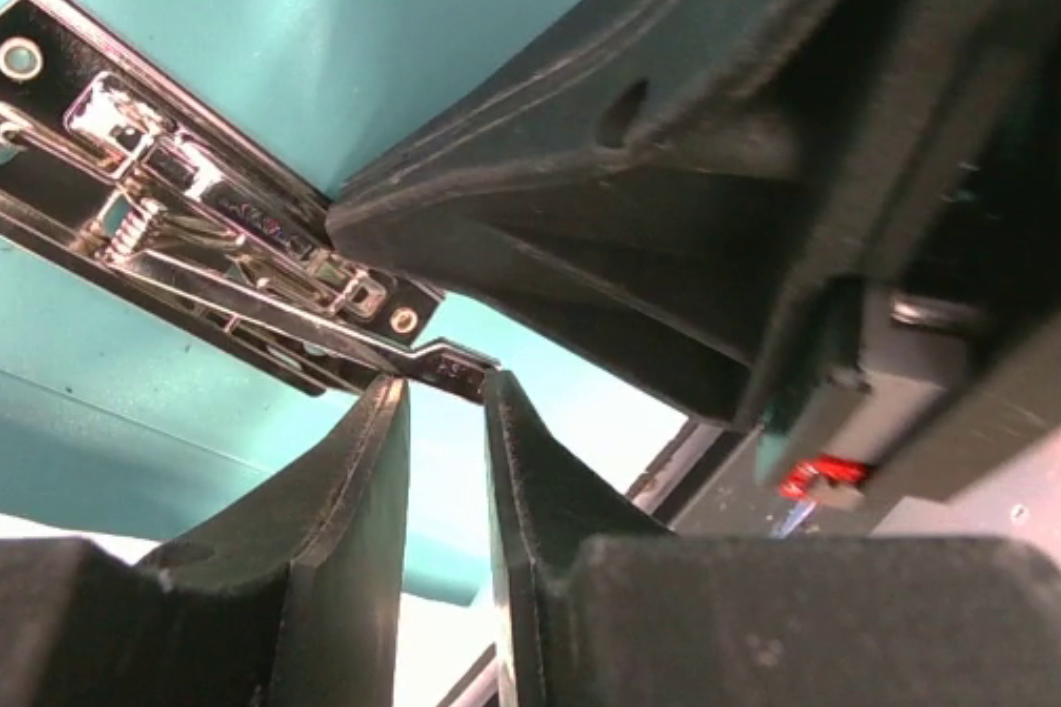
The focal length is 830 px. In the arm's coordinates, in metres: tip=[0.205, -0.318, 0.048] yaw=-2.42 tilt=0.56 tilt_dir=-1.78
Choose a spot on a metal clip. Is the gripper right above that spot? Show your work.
Metal clip: pixel (59, 142)
Where the gripper would land: (376, 286)
Gap right in the image ~ -0.053 m
Gap up in the image ~ 0.043 m
Image right, in the arm's axes = (cos(yaw), sin(yaw)) = (cos(-2.42), sin(-2.42)) = (-0.751, -0.661)
Image up, in the arm's axes = (-sin(yaw), cos(yaw)) = (0.661, -0.751)
Move = gap right * image right + gap up * image up = -0.053 * (-0.751, -0.661) + 0.043 * (0.661, -0.751) = (0.068, 0.003) m
Target = tip + move = (0.205, -0.318) + (0.068, 0.003) = (0.273, -0.315) m
Distance to move = sqrt(0.068**2 + 0.003**2) = 0.068 m
Lined up (within 0.02 m)? 0.068 >= 0.02, so no
